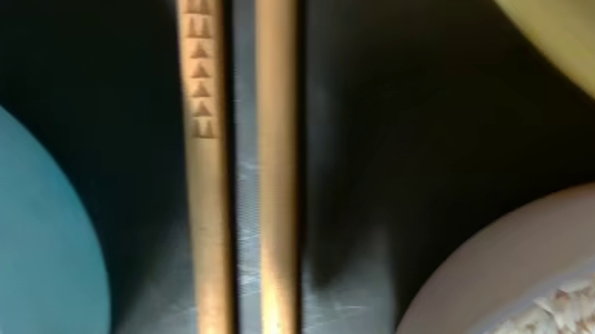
| depth of point x=66, y=173 | 11.3 centimeters |
| range point x=185, y=193 to point x=66, y=173 | 2.6 centimeters |
| sensor-to-point x=586, y=330 distance | 9.8 centimeters |
| viewer distance to point x=23, y=171 | 9.8 centimeters |
| distance from point x=457, y=219 to point x=503, y=140 | 1.9 centimeters |
| true distance point x=156, y=173 to point x=586, y=330 | 9.8 centimeters |
